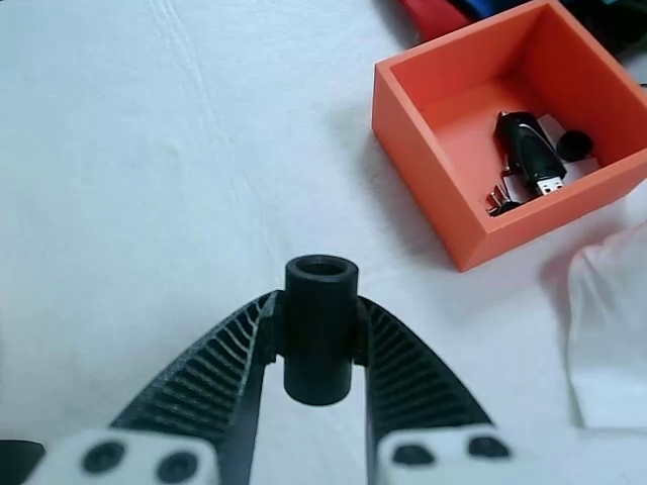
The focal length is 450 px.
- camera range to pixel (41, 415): 21 cm
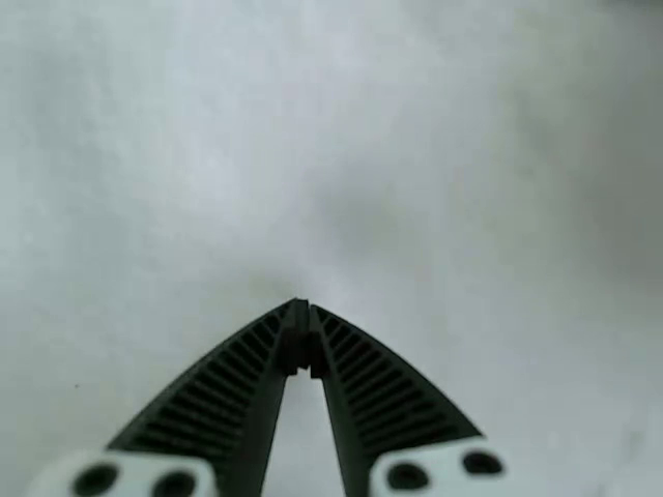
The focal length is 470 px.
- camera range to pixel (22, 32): 15 cm
